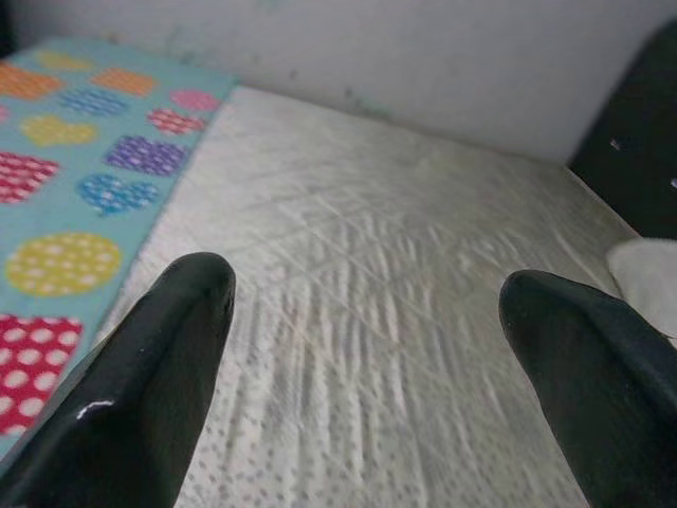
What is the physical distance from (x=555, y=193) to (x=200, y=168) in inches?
41.05

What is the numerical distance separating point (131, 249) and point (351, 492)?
1.453 feet

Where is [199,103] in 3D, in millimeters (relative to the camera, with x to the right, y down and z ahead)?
(-359, -384, 1078)

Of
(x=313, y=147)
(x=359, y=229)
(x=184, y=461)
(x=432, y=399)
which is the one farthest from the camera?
(x=313, y=147)

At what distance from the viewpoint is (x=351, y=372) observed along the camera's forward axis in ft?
1.827

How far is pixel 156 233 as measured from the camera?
2.183 feet

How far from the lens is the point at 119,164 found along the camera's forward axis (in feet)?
2.553

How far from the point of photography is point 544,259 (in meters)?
0.958

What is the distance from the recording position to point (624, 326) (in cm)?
7.1

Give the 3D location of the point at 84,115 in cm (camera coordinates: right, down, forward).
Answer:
(-52.4, -28.5, 87.0)

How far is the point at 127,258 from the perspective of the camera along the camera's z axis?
60.6cm

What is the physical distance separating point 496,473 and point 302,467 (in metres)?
0.229

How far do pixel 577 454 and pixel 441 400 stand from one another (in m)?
0.515

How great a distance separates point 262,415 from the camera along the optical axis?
477 millimetres

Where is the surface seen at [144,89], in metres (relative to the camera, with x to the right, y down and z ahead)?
(-0.482, -0.406, 1.045)

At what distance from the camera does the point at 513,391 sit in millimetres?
610

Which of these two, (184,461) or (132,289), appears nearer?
(184,461)

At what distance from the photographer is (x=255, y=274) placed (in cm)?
65.3

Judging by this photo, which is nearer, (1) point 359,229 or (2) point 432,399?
(2) point 432,399

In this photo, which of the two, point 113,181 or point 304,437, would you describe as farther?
point 113,181

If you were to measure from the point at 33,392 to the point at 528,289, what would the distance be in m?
0.499

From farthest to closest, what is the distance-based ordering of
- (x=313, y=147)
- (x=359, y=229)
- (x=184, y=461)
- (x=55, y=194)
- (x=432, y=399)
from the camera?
(x=313, y=147) → (x=359, y=229) → (x=55, y=194) → (x=432, y=399) → (x=184, y=461)

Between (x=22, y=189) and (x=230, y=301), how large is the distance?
72.8 cm
